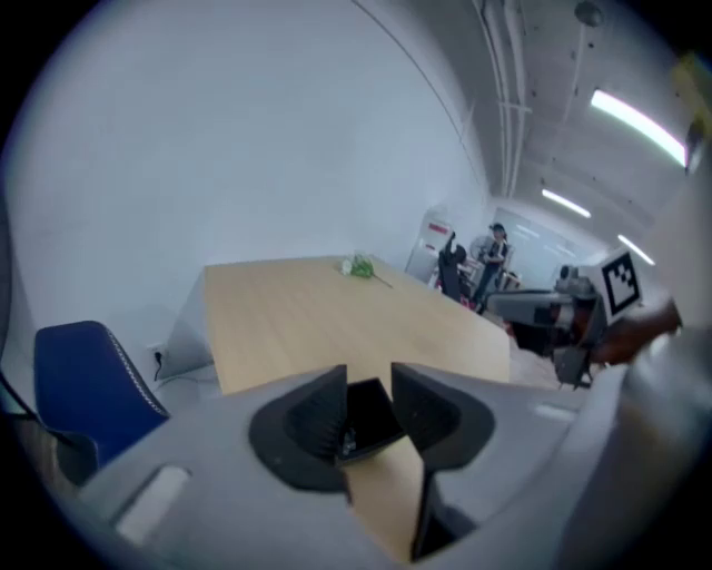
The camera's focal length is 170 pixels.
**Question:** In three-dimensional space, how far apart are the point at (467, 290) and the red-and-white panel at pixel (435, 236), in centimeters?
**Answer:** 110.9 centimeters

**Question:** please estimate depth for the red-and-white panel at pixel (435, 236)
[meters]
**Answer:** 1.576 meters

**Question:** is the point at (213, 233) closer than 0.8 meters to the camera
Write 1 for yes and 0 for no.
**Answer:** 1

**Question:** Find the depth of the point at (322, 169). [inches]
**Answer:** 26.9 inches

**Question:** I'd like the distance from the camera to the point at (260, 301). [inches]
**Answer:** 18.6 inches

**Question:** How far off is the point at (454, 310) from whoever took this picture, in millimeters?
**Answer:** 779 millimeters

